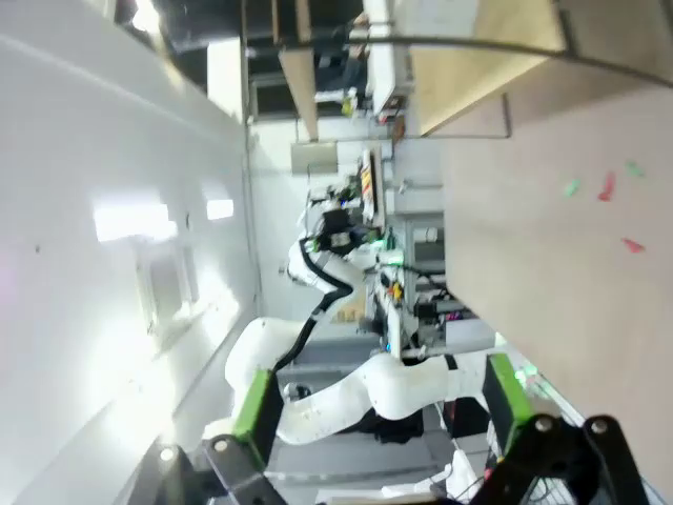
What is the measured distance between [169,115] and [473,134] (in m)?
3.00

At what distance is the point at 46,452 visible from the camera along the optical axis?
1382 millimetres

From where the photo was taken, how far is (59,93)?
65.28 inches

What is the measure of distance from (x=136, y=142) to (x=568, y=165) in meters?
2.85

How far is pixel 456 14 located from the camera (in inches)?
10.73

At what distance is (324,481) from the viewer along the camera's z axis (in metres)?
3.33

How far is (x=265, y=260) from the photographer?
4.96 m

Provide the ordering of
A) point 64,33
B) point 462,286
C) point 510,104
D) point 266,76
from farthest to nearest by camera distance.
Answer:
1. point 266,76
2. point 64,33
3. point 462,286
4. point 510,104

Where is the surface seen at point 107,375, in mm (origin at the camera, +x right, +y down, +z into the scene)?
(-1376, 686, 2040)

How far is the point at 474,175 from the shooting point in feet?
2.71

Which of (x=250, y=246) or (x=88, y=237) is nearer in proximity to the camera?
(x=88, y=237)

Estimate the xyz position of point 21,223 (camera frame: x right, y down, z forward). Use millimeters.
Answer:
(-1523, -202, 1453)

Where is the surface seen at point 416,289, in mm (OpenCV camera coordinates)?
(468, 136, 2016)

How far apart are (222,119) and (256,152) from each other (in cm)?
68.1

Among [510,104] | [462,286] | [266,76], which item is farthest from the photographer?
[266,76]

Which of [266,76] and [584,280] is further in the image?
[266,76]

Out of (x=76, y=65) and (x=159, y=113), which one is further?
(x=159, y=113)

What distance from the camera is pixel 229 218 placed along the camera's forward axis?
442.0cm

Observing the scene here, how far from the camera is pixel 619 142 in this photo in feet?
1.02

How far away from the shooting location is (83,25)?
1.74 m

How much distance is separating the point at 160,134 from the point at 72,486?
105.81 inches

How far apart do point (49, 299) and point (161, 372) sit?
3.910 feet

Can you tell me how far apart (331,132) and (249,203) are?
140.5cm
